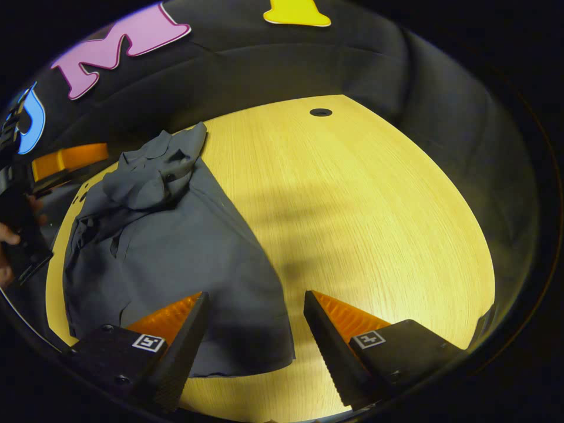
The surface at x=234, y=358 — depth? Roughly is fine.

13 centimetres

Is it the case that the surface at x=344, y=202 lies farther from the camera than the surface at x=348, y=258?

yes

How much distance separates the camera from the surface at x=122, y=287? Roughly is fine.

18 centimetres

